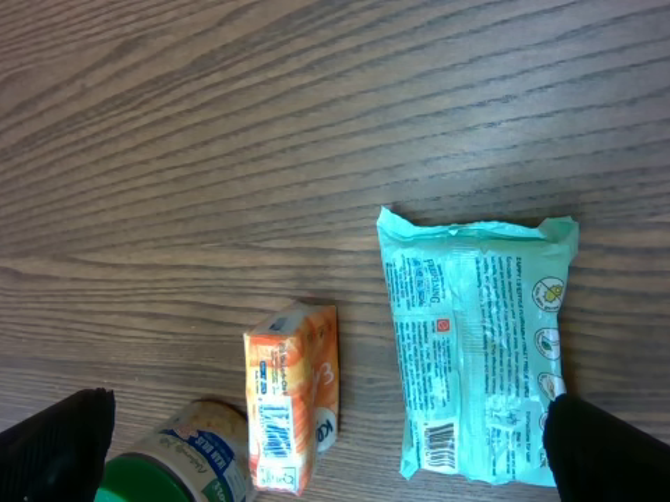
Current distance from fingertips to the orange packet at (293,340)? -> ~93 mm
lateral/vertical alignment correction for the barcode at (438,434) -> 47 mm to the right and 84 mm down
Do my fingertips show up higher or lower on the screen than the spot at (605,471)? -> higher
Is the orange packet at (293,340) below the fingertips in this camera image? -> no
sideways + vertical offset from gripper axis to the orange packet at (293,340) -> 16 mm to the left and 41 mm down
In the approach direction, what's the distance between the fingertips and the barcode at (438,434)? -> ~74 mm
